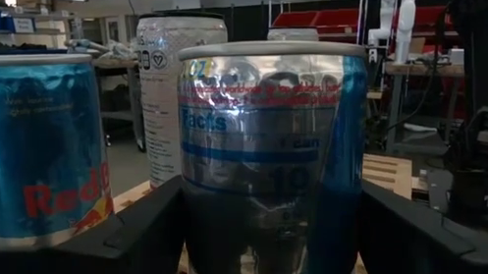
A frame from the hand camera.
Input: Is the gap between the fingertips and the blue can at pixel (x=23, y=97) smaller than 120 mm?
Output: Yep.
Input: How far am I from the silver cola can at pixel (x=274, y=92), measured at the fingertips (millimetres)? Leave out the unit.
Output: 48
